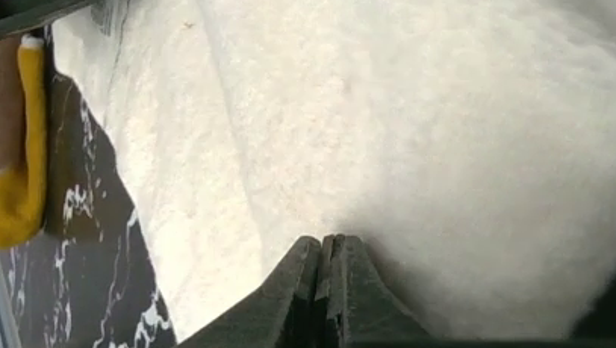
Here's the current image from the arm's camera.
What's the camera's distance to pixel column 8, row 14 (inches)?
roughly 9.8 inches
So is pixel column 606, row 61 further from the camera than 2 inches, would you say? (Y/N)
Y
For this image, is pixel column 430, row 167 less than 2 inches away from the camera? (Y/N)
N
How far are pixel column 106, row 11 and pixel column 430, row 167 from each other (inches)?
roughly 7.9 inches
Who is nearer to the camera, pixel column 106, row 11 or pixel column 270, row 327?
pixel column 270, row 327
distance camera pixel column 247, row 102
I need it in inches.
roughly 7.3 inches
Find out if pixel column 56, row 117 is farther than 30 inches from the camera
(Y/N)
N
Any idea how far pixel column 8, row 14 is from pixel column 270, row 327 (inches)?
roughly 8.1 inches
